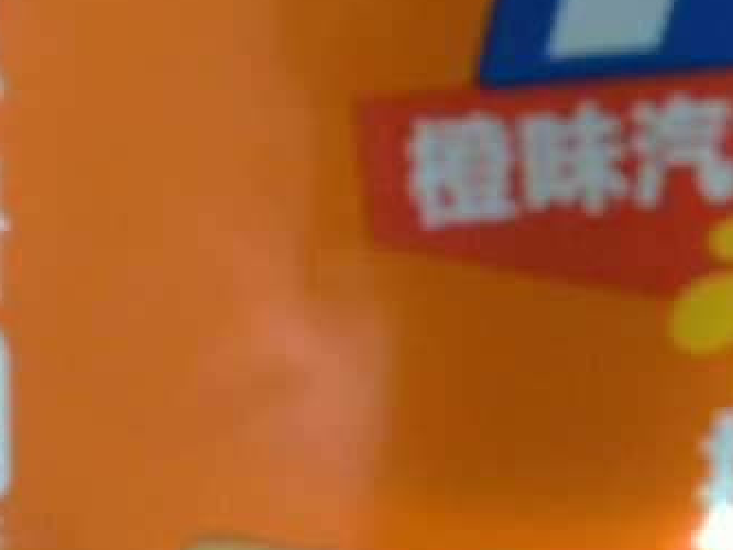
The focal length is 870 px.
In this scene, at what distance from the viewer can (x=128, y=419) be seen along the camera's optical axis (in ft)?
0.179

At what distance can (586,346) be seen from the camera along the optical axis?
0.048 metres

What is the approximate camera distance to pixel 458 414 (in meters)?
0.049

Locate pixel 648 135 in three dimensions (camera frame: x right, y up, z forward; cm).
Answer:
(1.5, 0.8, 4.6)

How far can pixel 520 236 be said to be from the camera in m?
0.047

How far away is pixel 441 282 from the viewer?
49 millimetres

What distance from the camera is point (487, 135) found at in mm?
47

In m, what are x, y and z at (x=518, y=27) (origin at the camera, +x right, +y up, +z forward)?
(0.008, 0.014, 0.047)

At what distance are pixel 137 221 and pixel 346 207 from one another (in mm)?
13

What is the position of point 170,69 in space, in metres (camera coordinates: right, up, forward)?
(-0.011, 0.012, 0.051)

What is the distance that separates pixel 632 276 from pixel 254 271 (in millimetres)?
22

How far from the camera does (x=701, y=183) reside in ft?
0.151

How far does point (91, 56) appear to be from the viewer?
53 mm

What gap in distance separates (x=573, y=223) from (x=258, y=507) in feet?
0.082

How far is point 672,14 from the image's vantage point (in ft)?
0.149
